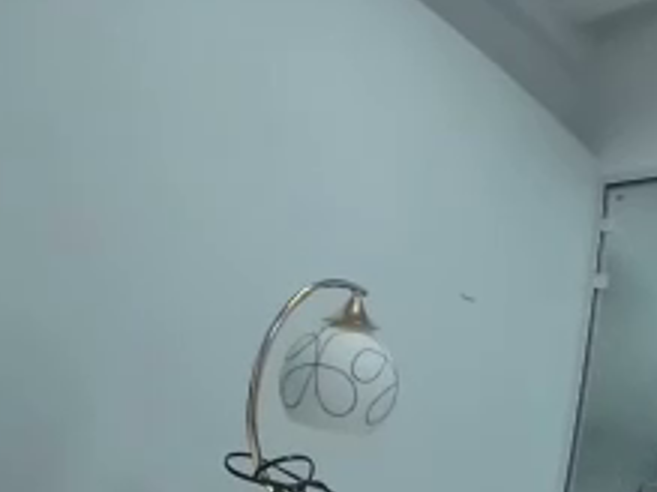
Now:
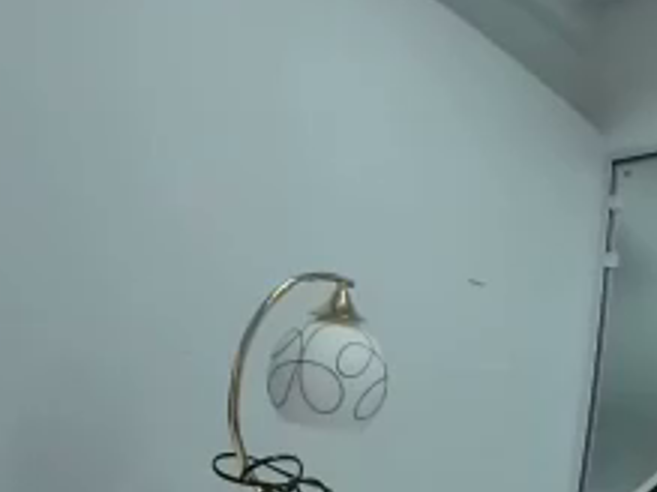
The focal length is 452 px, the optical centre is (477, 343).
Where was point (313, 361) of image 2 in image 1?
[328, 365]
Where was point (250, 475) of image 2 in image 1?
[262, 475]
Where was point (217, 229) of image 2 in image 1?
[218, 233]
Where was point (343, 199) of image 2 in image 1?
[343, 210]
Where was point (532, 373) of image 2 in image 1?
[520, 390]
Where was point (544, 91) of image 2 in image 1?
[542, 114]
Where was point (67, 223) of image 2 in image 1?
[69, 218]
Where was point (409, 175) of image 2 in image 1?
[408, 190]
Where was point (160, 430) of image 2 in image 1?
[150, 431]
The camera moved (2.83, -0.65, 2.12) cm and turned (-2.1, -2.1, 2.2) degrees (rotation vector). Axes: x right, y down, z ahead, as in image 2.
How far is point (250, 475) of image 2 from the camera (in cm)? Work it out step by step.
Match in image 1: (262, 475)
Lens distortion: too large to triangulate
Depth by eye ≈ 39.3 cm
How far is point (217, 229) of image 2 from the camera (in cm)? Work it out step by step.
Match in image 1: (218, 233)
Lens distortion: too large to triangulate
Depth by eye ≈ 111.3 cm
